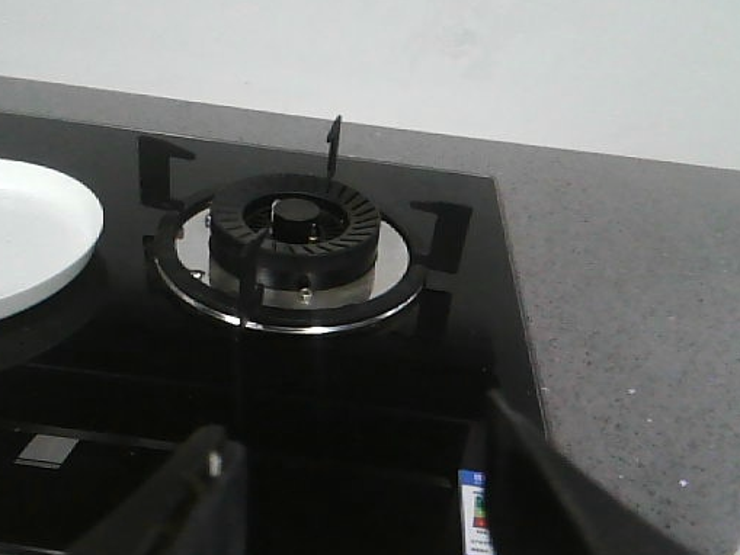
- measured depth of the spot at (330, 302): 16.5 in
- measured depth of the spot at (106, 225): 18.9 in
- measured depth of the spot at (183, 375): 14.3 in
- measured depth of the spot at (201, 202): 19.5 in
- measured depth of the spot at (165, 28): 26.5 in
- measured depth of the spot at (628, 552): 3.0 in
